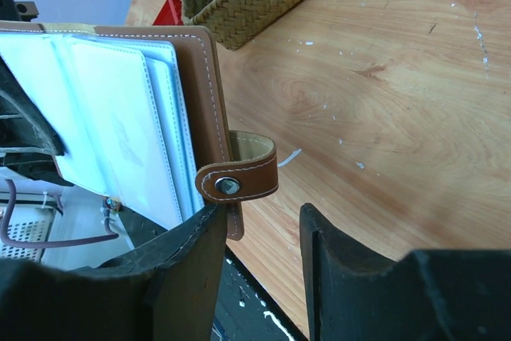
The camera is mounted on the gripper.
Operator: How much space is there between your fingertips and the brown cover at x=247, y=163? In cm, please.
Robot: Approximately 3.9 cm
